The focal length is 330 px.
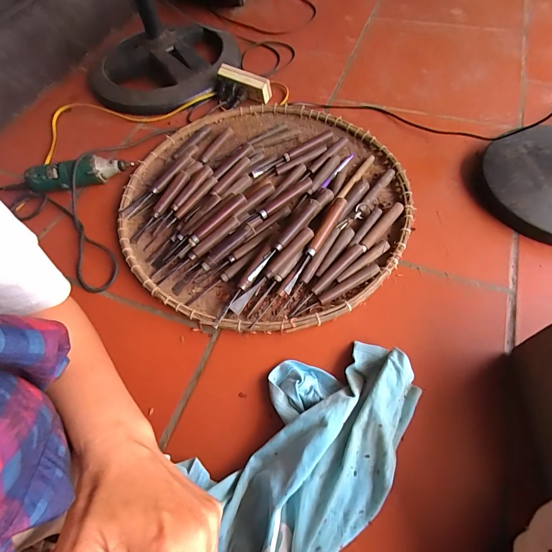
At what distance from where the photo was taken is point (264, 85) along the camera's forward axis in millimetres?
750

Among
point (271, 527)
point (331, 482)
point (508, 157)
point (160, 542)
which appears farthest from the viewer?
point (508, 157)

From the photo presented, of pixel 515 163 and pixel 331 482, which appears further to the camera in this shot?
pixel 515 163

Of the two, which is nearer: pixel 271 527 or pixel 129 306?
pixel 271 527

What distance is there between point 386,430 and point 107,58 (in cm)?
107.9

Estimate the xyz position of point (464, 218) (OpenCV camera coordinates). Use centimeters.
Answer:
(33.4, -10.2, 58.5)

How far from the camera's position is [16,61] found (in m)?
0.80

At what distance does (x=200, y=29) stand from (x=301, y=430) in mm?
1073

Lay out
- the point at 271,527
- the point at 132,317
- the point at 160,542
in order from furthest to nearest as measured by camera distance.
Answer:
the point at 132,317 > the point at 271,527 > the point at 160,542

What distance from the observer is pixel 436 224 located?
57.9 cm

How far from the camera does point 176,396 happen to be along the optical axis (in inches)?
18.44

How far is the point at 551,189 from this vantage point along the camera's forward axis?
552mm

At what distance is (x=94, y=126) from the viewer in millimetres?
835

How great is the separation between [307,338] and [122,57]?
2.921 ft

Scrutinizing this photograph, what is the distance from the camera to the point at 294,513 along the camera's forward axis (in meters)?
0.36

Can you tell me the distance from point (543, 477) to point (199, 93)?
0.93 meters

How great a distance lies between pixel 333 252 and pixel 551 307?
336mm

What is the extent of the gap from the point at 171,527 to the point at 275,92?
887mm

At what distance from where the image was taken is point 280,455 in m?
0.39

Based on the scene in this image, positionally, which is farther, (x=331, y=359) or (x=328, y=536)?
(x=331, y=359)

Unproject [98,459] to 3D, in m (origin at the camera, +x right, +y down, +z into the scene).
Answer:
(-0.112, 0.115, 0.207)

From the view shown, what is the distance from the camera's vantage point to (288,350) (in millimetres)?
484

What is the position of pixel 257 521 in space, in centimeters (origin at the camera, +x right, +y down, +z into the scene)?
(-2.1, 26.9, 36.2)
